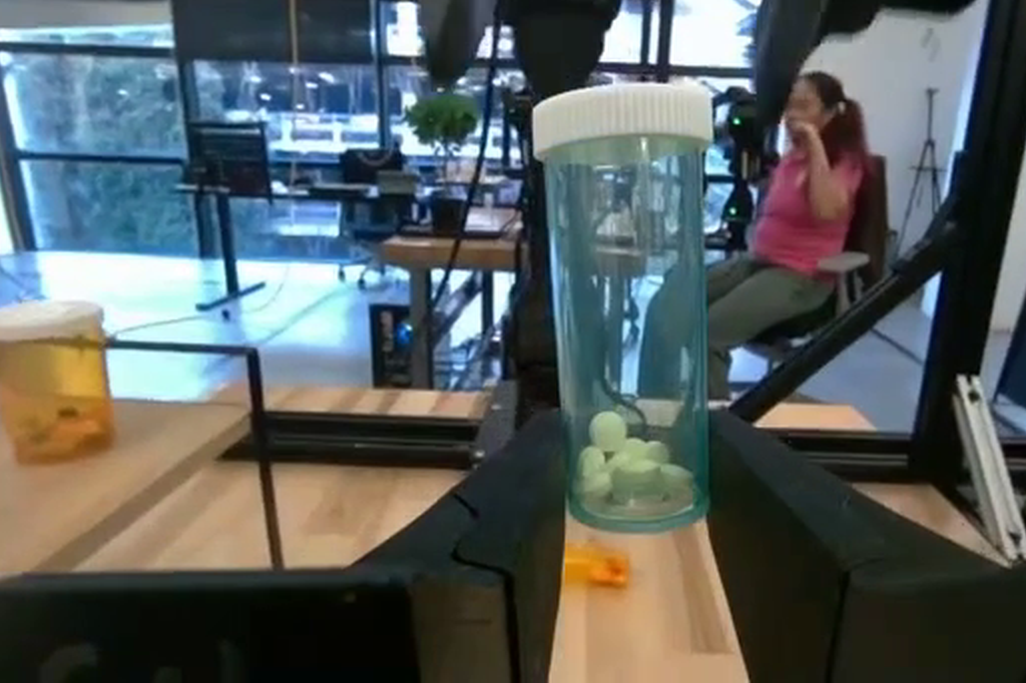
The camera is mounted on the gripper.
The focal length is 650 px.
the teal bottle overall length: 0.067 metres
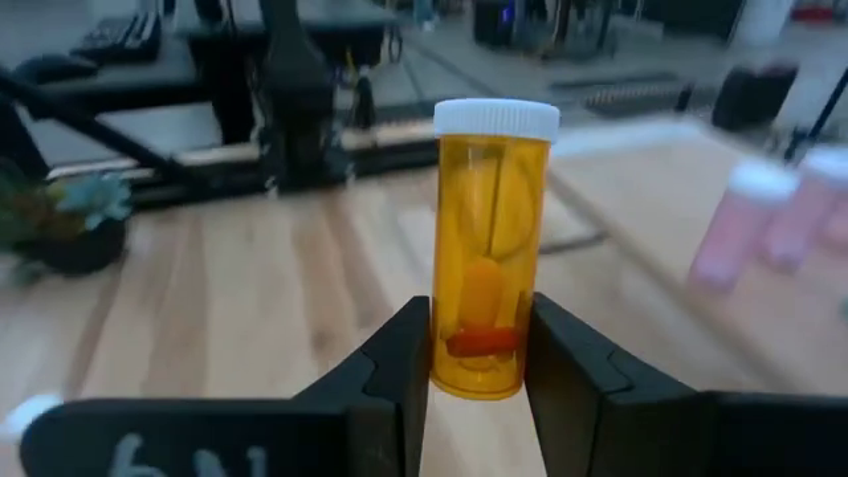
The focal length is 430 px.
the orange bottle overall length: 0.064 metres
